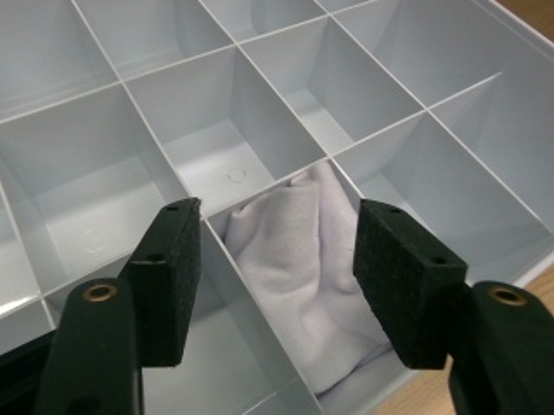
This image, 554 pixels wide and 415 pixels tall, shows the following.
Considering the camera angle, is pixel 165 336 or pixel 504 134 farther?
pixel 504 134

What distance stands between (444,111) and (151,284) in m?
0.241

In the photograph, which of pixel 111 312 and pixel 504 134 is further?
pixel 504 134

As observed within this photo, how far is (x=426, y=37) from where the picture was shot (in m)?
0.292

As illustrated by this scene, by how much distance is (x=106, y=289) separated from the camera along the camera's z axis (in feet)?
0.209

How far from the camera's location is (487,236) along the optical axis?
247 millimetres

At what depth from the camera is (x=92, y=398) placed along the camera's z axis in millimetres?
43

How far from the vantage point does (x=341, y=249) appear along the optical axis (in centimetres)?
20.6

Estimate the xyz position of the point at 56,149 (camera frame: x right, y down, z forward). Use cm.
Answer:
(-12.8, -3.4, 20.6)

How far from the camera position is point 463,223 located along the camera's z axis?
0.258 metres

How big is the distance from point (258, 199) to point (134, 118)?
0.286 feet

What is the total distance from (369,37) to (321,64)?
4.8cm

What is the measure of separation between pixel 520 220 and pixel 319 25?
0.588 ft

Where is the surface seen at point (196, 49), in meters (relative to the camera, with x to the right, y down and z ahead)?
(-0.061, -0.119, 0.278)

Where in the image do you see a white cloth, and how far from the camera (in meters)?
(300, 277), 0.202 meters

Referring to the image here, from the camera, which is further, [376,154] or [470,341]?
[376,154]

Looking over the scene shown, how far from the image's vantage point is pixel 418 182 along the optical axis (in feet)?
0.897

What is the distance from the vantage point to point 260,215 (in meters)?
0.206
